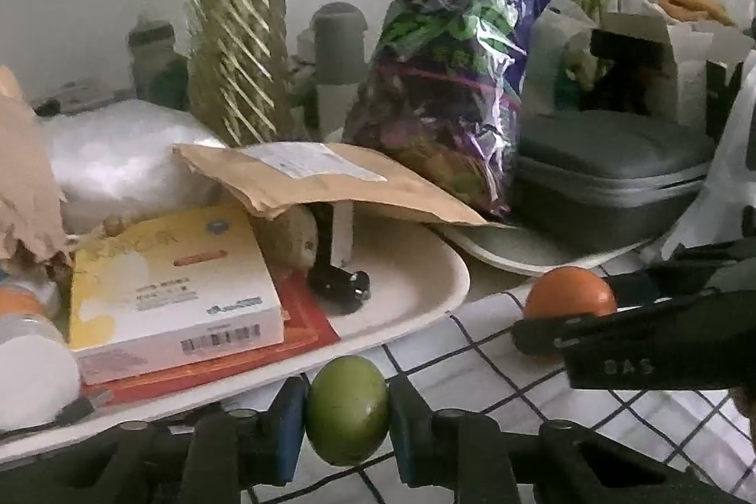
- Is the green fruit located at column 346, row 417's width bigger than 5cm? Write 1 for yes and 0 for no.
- 0
